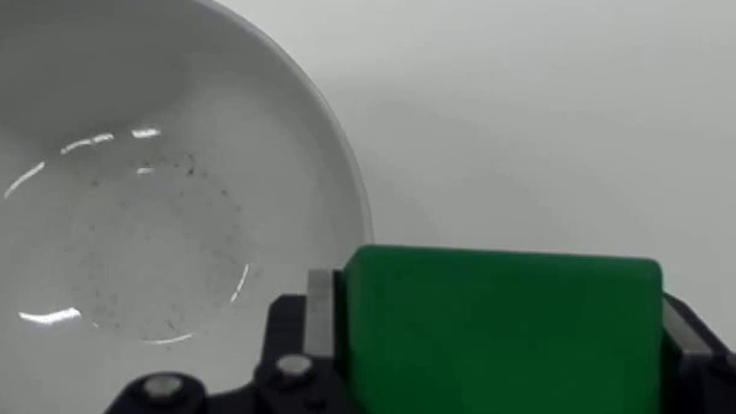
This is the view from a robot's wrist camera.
Given the green cube at pixel x=508, y=375 and the white bowl at pixel x=90, y=105, the farther one from the lens is the white bowl.
The spot at x=649, y=33 appears at a camera distance of 0.32 metres.
The distance separating the green cube at pixel x=508, y=375 and the spot at x=621, y=214 is roughly 0.19 metres.
As the crow flies, the white bowl at pixel x=90, y=105 to the spot at x=106, y=345 is 0.08 metres.
The depth of the spot at x=458, y=174 is 0.31 metres.
In camera coordinates, the spot at x=621, y=214 has a depth of 0.31 metres.
Looking at the spot at x=106, y=345 and the spot at x=22, y=75, what sits nearer the lens is the spot at x=22, y=75.
The spot at x=92, y=292 is at a depth of 0.30 metres.
